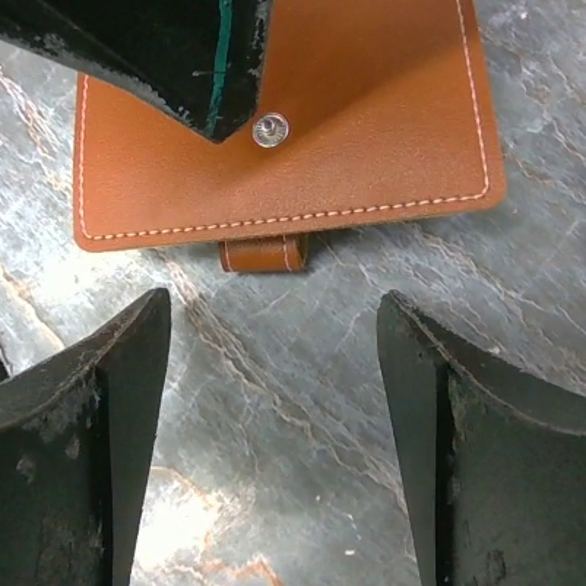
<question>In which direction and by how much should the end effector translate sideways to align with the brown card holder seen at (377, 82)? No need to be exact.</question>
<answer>Right: 0.03 m</answer>
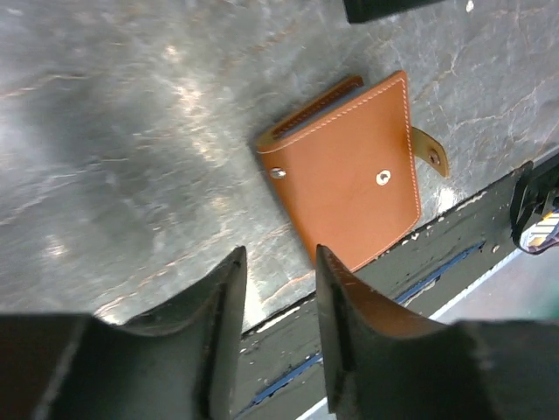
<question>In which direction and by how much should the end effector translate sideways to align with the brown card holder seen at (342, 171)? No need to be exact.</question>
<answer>Right: 0.03 m</answer>
